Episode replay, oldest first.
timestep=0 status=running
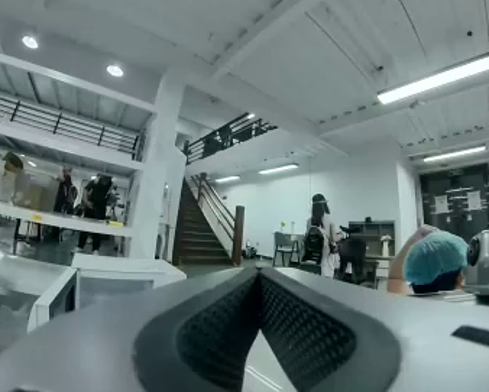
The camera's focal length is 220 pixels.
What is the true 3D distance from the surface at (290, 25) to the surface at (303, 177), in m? About 3.56 metres.
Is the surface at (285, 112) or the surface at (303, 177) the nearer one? The surface at (285, 112).
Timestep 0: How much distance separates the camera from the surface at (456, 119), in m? About 2.58 metres.
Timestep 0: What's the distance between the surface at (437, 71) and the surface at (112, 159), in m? About 2.73 metres.
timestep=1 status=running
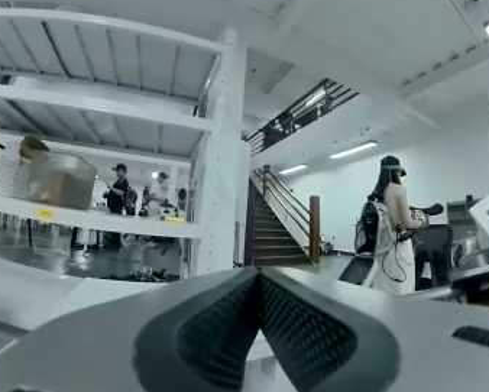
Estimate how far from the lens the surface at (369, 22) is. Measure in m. About 1.51 metres.
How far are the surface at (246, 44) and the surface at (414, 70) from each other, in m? About 2.20 metres.
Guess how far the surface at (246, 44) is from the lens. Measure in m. About 1.53 metres.
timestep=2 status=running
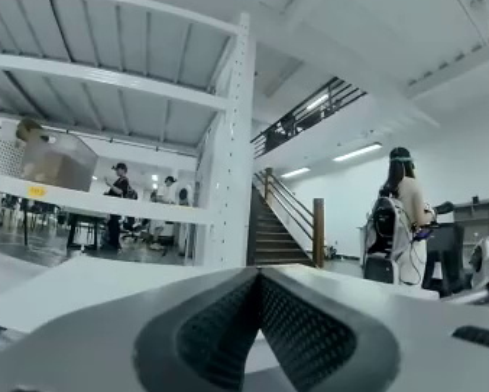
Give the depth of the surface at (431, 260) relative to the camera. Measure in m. About 1.70 metres.
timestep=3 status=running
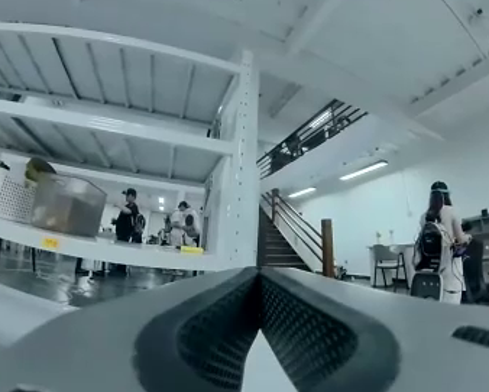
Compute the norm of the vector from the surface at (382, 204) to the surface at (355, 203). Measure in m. About 0.66 metres.
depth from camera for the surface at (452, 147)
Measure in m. About 2.69 metres.
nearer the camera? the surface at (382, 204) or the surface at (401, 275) The surface at (401, 275).
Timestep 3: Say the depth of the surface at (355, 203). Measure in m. About 4.47 metres.
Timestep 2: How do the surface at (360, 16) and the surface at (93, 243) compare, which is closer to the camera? The surface at (360, 16).
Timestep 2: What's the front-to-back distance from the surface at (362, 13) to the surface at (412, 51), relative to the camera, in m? About 0.28 metres.
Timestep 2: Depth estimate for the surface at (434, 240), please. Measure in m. About 1.69 metres.
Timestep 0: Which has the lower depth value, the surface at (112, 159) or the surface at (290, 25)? The surface at (112, 159).
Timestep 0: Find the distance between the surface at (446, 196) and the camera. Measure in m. About 4.34 metres.
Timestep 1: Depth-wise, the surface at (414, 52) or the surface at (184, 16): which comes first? The surface at (184, 16).
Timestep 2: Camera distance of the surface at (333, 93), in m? About 4.10 metres.
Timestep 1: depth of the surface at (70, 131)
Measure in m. About 1.00 metres.
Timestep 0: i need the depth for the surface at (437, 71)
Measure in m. About 1.37 metres.
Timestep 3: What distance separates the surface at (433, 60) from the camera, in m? About 1.61 metres.
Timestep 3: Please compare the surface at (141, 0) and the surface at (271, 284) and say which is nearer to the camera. The surface at (271, 284).
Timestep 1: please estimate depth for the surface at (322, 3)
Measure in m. About 1.42 metres.
